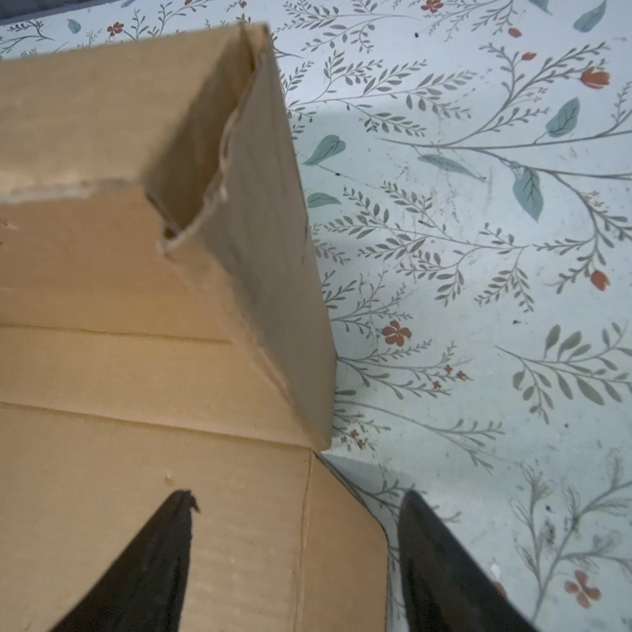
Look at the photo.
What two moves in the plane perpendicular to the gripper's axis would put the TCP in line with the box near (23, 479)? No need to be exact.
Left 15cm, down 8cm
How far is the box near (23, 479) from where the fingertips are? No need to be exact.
Around 19cm
